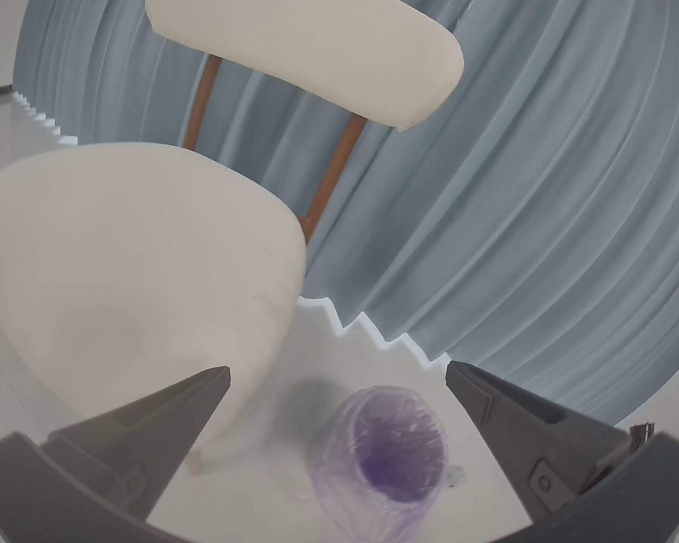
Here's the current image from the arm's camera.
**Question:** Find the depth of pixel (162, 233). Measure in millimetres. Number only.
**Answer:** 188

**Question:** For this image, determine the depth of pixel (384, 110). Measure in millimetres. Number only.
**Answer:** 254

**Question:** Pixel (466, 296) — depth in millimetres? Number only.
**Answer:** 767

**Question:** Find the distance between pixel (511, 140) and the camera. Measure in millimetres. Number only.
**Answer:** 498

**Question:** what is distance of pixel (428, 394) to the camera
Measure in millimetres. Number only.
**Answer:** 799

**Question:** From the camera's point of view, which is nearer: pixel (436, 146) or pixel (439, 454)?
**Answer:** pixel (439, 454)

